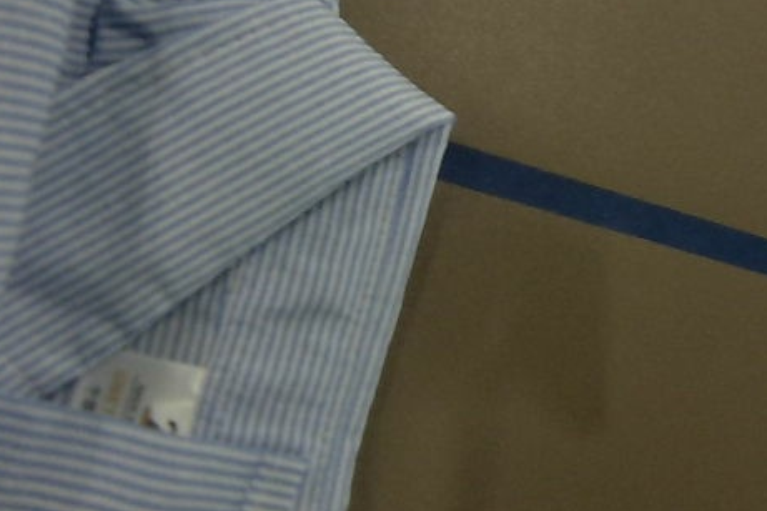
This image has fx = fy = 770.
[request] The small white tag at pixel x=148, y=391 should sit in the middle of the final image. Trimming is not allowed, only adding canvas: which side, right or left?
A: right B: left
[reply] B
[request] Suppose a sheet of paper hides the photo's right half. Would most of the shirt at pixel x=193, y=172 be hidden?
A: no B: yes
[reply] A
